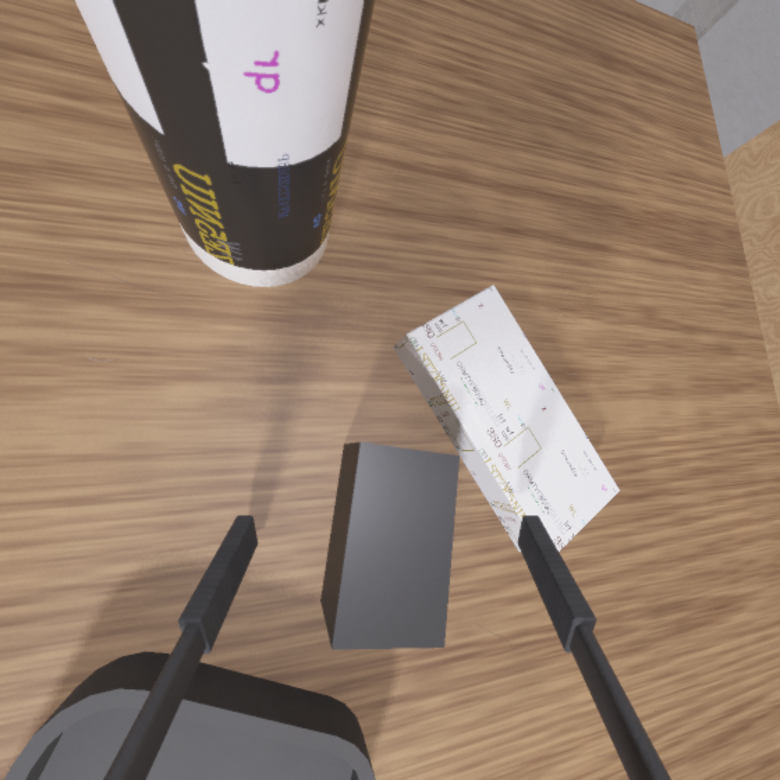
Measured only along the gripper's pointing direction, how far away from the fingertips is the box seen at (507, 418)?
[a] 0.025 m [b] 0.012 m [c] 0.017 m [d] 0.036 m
[d]
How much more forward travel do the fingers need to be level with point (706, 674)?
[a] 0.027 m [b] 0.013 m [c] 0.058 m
[b]
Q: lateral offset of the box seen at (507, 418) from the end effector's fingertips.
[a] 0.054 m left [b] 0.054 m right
[b]
